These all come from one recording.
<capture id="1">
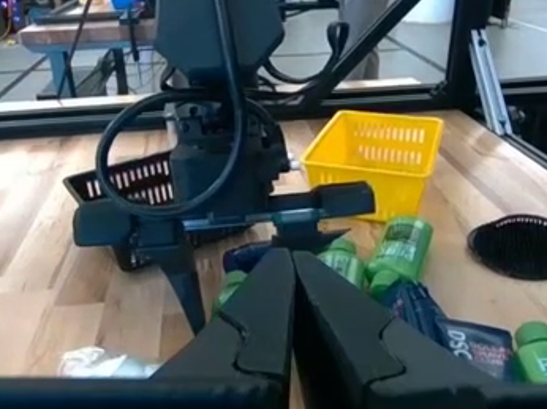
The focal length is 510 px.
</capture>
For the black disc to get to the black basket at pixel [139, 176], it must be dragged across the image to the left.
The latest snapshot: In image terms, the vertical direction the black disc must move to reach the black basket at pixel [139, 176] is up.
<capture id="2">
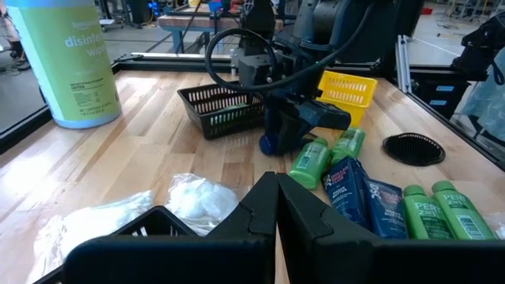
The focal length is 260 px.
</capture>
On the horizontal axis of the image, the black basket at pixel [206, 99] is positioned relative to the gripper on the left.
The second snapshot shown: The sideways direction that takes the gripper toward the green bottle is right.
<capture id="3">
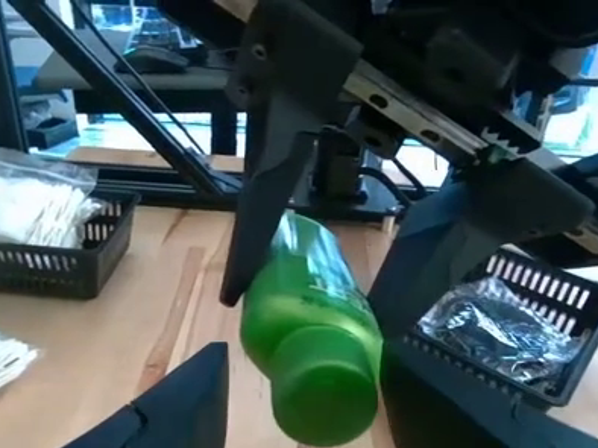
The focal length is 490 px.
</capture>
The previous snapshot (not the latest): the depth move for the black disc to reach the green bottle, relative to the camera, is closer
